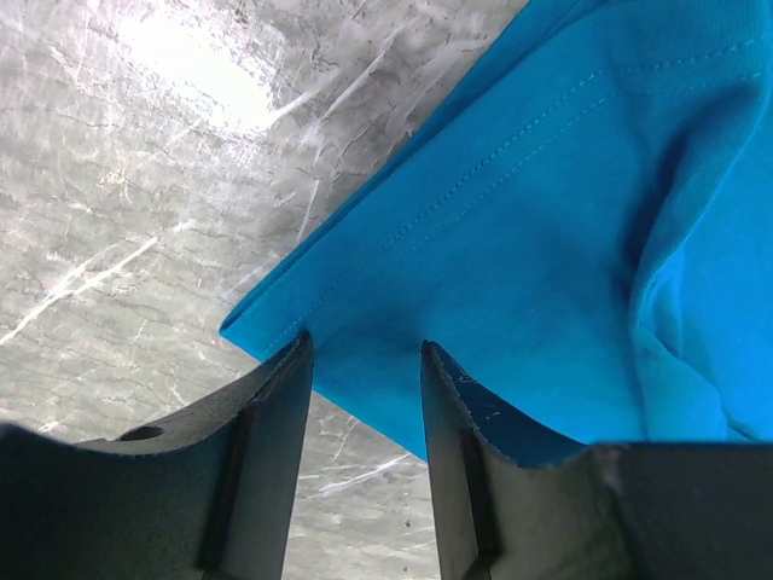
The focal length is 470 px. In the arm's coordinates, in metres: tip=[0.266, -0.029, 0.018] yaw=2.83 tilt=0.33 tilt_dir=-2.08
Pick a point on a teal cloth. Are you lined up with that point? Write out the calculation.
Teal cloth: at (570, 228)
Going straight down, the gripper lands at: (365, 330)
Offset right in the image: about 0.060 m
Offset up in the image: about 0.037 m
Image right, in the arm's axes = (cos(yaw), sin(yaw)) = (cos(2.83), sin(2.83)) = (-0.952, 0.307)
Image up, in the arm's axes = (-sin(yaw), cos(yaw)) = (-0.307, -0.952)
Move = offset right * image right + offset up * image up = 0.060 * (-0.952, 0.307) + 0.037 * (-0.307, -0.952) = (-0.068, -0.017) m
Target = tip + move = (0.266, -0.029) + (-0.068, -0.017) = (0.198, -0.046) m
Distance to move = sqrt((-0.068)^2 + (-0.017)^2) = 0.070 m
Lined up (within 0.02 m)? 0.070 >= 0.02, so no
